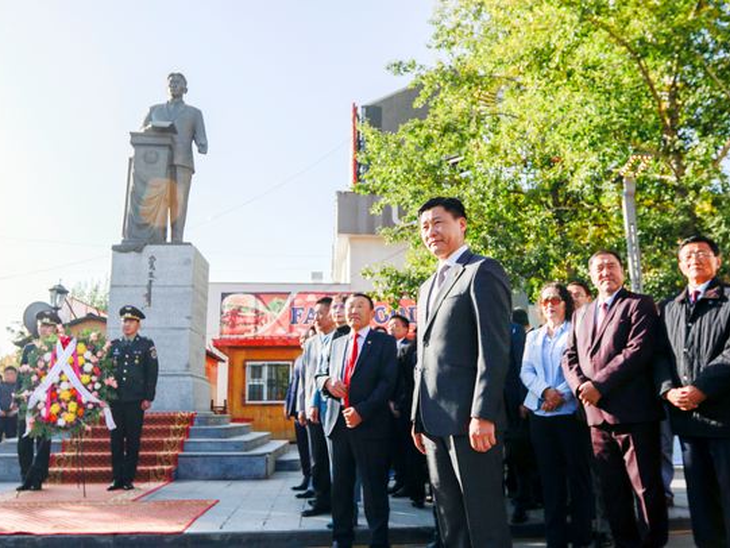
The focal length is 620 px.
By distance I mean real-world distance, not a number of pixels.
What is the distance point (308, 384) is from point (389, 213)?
21.4 metres

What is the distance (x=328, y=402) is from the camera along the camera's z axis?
5103 millimetres

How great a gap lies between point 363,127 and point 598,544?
13310mm

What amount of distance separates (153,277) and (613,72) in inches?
338

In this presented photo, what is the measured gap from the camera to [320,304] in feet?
23.5

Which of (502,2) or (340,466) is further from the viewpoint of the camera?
(502,2)

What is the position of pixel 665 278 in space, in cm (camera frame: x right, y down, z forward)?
(526, 8, 1080)

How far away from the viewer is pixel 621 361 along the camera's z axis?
164 inches

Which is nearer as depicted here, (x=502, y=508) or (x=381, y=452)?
(x=502, y=508)

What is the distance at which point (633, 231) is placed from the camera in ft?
32.0

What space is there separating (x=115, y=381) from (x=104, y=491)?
1.29 meters

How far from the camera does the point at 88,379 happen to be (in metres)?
7.22

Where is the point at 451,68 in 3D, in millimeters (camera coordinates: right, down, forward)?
(2240, -5333, 16093)

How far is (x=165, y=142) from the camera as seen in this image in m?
10.9

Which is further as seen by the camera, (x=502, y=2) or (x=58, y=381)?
(x=502, y=2)

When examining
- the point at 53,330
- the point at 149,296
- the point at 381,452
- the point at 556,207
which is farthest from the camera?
the point at 556,207

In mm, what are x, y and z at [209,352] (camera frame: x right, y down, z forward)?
(-4699, 2393, 18934)

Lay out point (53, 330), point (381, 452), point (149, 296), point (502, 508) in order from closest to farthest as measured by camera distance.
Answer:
point (502, 508), point (381, 452), point (53, 330), point (149, 296)

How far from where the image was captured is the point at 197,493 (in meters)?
7.22

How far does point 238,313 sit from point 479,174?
36.1 ft

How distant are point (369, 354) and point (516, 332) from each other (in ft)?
5.81

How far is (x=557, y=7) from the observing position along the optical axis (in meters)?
10.7

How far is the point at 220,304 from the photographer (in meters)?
22.8
